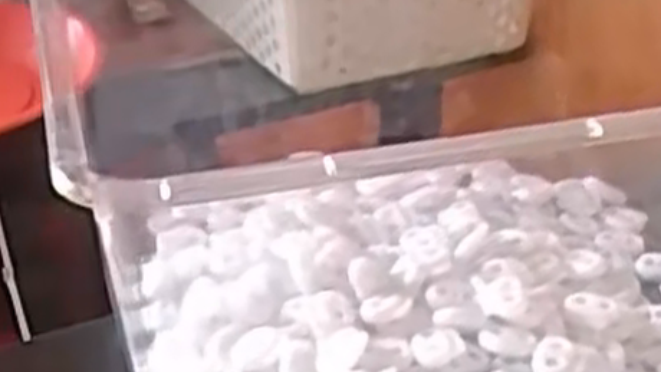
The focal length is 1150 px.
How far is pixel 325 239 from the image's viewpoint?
0.484 metres

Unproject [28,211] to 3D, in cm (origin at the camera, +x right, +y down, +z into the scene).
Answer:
(-19.5, 1.6, 74.3)

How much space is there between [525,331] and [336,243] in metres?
0.085

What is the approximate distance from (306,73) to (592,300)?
270 millimetres

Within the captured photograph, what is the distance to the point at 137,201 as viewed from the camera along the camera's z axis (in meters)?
0.297

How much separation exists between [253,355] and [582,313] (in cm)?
13.1

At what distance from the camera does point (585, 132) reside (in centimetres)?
32.4

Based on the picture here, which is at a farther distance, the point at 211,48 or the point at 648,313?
the point at 211,48

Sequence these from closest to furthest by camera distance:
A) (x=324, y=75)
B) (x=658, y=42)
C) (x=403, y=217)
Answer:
(x=403, y=217)
(x=658, y=42)
(x=324, y=75)

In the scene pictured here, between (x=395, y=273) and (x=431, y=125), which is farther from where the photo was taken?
(x=431, y=125)

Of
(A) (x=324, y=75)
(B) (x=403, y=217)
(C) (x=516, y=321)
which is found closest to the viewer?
(C) (x=516, y=321)

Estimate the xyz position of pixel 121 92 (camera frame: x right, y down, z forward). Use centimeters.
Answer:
(-13.4, -6.0, 73.6)

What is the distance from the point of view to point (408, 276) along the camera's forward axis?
1.541ft

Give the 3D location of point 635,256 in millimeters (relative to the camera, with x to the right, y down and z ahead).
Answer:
(137, 31, 521)

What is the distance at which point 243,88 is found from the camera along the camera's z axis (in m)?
0.728

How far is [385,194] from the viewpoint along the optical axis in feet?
1.727

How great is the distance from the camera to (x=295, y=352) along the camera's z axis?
43.6 centimetres

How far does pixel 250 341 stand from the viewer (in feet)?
1.445

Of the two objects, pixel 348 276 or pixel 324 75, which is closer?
pixel 348 276

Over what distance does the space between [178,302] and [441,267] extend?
110mm

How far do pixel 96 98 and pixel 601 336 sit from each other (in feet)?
1.292

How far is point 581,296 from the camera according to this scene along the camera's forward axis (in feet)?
1.529

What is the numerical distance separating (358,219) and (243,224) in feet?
0.170
